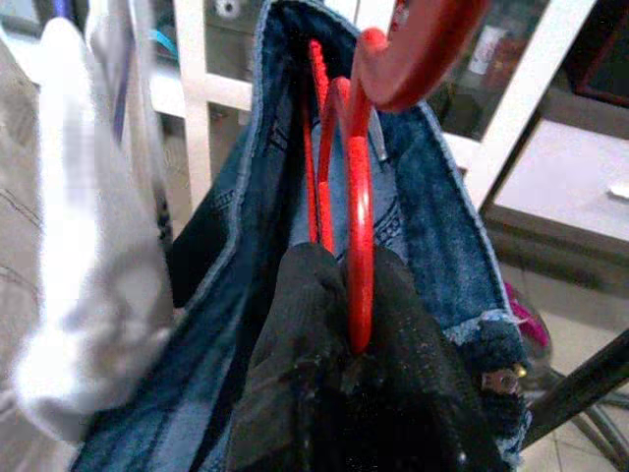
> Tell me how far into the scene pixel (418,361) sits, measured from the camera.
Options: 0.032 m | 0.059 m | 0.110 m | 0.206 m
0.059 m
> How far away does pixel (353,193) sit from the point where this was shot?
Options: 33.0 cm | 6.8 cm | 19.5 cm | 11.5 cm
6.8 cm
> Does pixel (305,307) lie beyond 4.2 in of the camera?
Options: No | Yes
No
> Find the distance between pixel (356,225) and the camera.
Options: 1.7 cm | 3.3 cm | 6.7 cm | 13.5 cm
6.7 cm
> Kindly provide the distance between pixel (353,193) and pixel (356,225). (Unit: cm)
0.6 cm
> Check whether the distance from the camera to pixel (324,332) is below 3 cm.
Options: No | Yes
No
